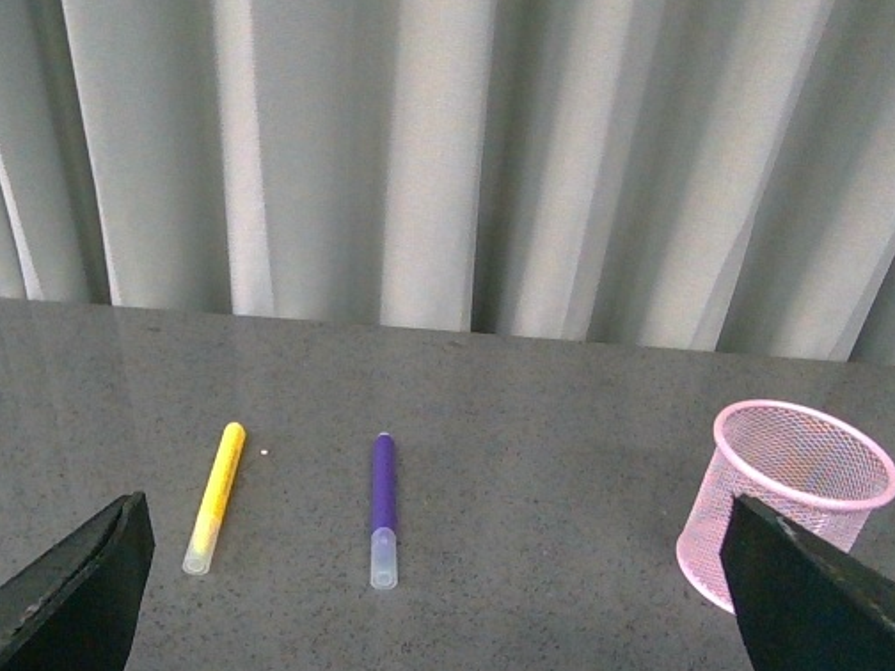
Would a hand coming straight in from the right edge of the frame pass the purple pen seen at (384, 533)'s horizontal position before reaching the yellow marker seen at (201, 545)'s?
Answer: Yes
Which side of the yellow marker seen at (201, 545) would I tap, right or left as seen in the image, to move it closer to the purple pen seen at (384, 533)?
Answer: Left
